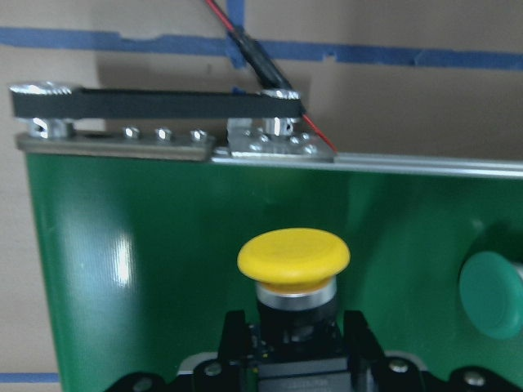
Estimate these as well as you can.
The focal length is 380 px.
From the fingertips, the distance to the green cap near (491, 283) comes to 98mm.
